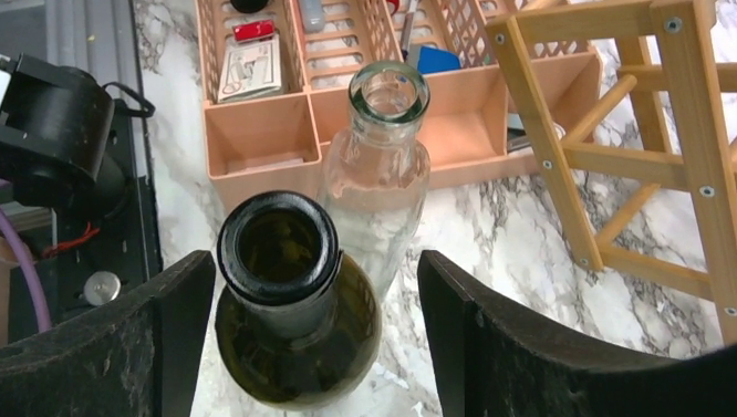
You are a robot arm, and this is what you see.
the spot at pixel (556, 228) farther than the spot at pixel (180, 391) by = 326 mm
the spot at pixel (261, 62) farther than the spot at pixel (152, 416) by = 314 mm
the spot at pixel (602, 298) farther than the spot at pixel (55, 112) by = 126 mm
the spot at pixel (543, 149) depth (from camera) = 359 mm
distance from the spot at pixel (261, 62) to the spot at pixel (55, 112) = 173 mm
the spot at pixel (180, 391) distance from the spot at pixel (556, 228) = 390 mm
